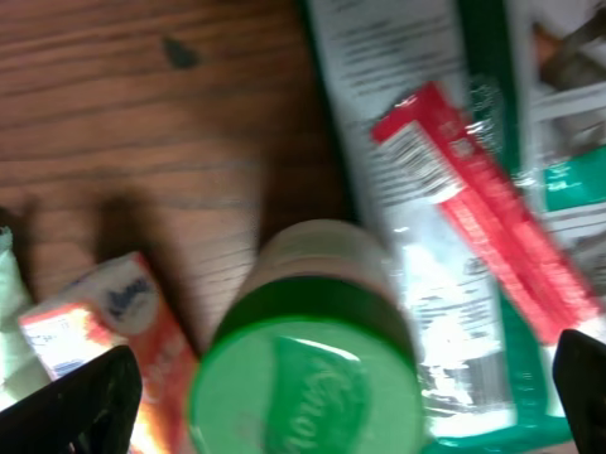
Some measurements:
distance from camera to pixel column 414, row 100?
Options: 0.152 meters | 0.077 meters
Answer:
0.152 meters
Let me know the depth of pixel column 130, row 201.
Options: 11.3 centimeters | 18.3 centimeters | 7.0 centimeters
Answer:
18.3 centimeters
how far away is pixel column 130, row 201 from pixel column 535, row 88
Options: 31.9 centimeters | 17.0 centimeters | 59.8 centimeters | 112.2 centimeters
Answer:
17.0 centimeters
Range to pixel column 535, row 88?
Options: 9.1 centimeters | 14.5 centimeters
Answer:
14.5 centimeters
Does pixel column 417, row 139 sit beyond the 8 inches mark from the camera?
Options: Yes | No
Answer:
No
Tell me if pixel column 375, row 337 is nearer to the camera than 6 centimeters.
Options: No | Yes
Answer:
No
